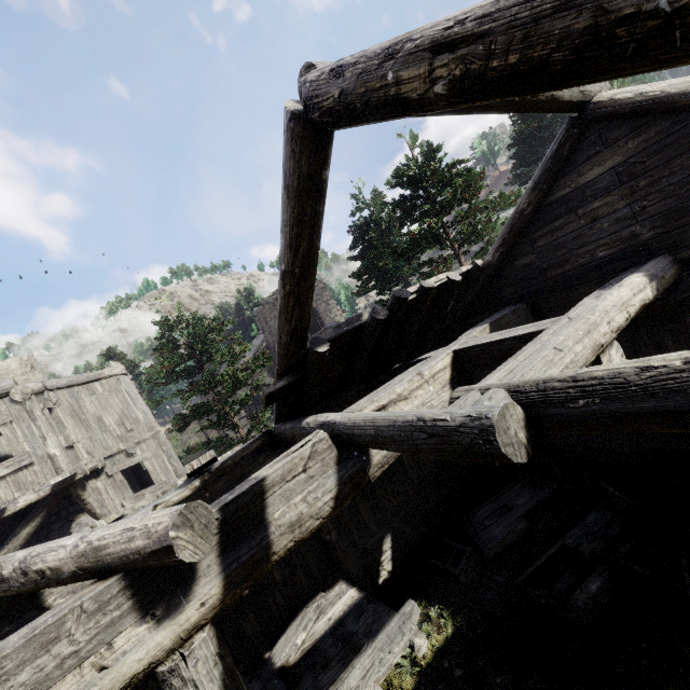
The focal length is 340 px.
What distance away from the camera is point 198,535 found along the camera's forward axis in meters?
2.79

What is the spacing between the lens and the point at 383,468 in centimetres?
430

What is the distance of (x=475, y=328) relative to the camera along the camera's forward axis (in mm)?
6020

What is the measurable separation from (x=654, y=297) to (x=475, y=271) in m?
3.21

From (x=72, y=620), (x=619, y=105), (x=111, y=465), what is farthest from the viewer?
(x=111, y=465)

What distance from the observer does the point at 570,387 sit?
2.27m

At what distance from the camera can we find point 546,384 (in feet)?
8.00

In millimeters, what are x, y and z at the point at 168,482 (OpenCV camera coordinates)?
(-6363, 4962, 12453)

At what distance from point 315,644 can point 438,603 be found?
2.34m

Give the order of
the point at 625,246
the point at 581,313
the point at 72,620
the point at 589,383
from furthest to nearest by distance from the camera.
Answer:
the point at 625,246 > the point at 581,313 > the point at 72,620 > the point at 589,383

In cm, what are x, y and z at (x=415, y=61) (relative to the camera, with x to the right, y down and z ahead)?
(40, -160, 195)

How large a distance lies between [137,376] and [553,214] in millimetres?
54851

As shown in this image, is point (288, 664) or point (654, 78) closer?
point (288, 664)

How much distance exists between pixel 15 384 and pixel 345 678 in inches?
430

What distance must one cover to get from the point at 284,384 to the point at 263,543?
2103mm

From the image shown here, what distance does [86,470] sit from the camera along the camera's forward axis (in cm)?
958

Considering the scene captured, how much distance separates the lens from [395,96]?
7.09 ft

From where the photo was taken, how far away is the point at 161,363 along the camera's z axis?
1422cm

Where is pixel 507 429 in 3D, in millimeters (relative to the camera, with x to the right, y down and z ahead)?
(1114, 581, 2369)

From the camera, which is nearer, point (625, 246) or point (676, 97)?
point (676, 97)

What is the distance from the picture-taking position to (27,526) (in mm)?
9227

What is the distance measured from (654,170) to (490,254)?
2612 mm

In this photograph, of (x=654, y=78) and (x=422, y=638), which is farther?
(x=654, y=78)
